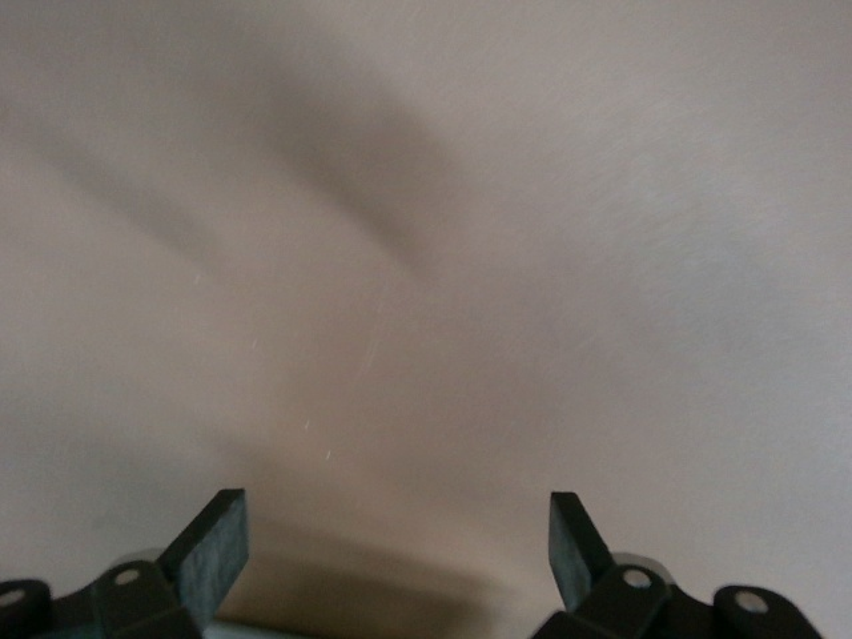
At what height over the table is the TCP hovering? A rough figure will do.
The tips are 0.11 metres up.
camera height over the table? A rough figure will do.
The camera is at 0.22 metres.
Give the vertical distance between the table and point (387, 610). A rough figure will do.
It's 0.00 metres up.
